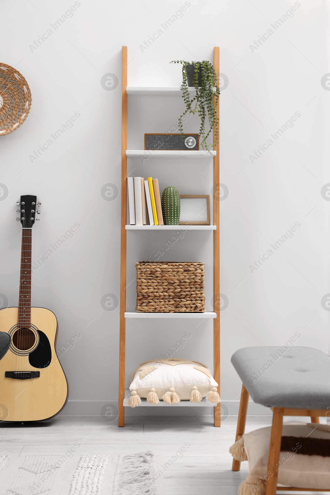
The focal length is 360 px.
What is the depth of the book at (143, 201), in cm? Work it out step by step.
Opposite edges: (142, 177), (144, 225)
Physical size ≈ 24.8 cm
Apparent size = √((144 − 142)² + (225 − 177)²) = 48 px
Distance = focal length × physical size / apparent size = 360 × 24.8 / 48 = 186.0 cm
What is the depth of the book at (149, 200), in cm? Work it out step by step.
Opposite edges: (145, 180), (152, 225)
Physical size ≈ 23.5 cm
Apparent size = √((152 − 145)² + (225 − 180)²) = 46 px
Distance = focal length × physical size / apparent size = 360 × 23.5 / 46 = 183.9 cm
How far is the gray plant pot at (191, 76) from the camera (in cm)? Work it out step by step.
Opposite edges: (192, 64), (192, 86)
Physical size ≈ 11.8 cm
Apparent size = 86 − 64 = 22 px
Distance = focal length × physical size / apparent size = 360 × 11.8 / 22 = 193.1 cm
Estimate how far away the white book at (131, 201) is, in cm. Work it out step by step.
Opposite edges: (130, 176), (132, 224)
Physical size ≈ 25.0 cm
Apparent size = √((132 − 130)² + (224 − 176)²) = 48 px
Distance = focal length × physical size / apparent size = 360 × 25.0 / 48 = 187.5 cm
